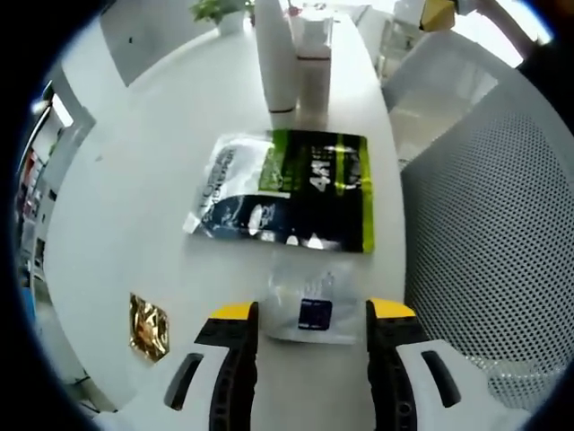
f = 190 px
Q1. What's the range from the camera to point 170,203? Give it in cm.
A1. 15.7 cm.

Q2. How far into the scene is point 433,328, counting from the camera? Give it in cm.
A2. 10.8 cm.

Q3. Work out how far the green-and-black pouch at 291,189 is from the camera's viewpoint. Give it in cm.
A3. 15.4 cm.

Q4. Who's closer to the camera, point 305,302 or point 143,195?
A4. Point 305,302.

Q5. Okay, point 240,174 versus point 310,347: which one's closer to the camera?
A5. Point 310,347.

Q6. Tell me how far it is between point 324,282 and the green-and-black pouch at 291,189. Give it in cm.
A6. 7.7 cm.

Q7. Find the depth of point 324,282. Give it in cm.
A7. 12.9 cm.

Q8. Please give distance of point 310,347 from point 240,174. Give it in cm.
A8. 15.2 cm.

